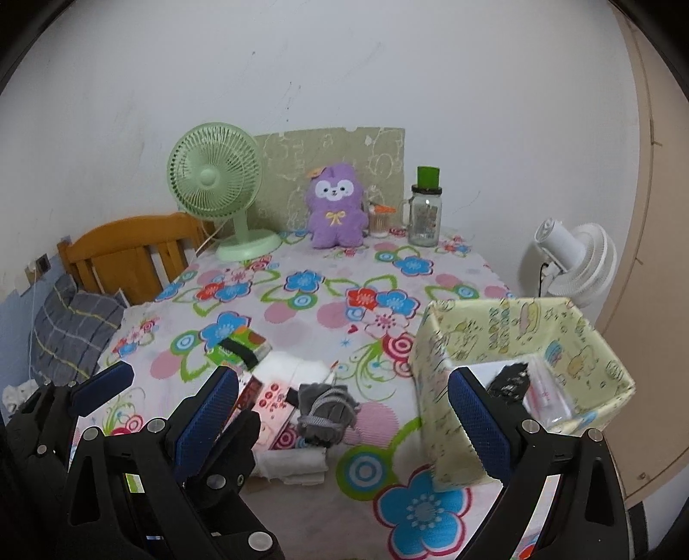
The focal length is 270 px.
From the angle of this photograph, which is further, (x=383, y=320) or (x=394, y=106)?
(x=394, y=106)

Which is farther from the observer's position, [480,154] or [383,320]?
[480,154]

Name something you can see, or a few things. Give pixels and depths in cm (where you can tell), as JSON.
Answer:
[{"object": "purple plush", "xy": [336, 206], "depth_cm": 58.1}, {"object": "desk", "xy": [302, 319], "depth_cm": 39.2}, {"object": "yellow fabric bin", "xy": [486, 327], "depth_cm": 24.8}, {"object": "glass jar", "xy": [423, 215]}]

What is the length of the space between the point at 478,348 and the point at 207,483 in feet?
0.917

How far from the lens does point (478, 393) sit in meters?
0.087

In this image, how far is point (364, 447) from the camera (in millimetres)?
221

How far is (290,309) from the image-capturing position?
0.414m

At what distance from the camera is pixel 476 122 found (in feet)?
1.775

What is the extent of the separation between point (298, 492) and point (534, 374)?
0.270m

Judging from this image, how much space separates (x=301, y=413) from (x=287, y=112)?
2.224 feet

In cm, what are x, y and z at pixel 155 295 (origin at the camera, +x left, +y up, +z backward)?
(71.2, 0.1, -83.0)

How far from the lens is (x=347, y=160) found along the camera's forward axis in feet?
2.066

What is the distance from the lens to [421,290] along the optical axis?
443mm

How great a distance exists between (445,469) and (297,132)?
2.382 ft

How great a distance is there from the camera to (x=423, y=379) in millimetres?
226

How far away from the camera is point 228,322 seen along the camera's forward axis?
0.391 m

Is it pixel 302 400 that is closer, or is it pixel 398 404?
pixel 302 400

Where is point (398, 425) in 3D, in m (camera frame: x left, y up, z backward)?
(-0.056, -0.130, -0.239)
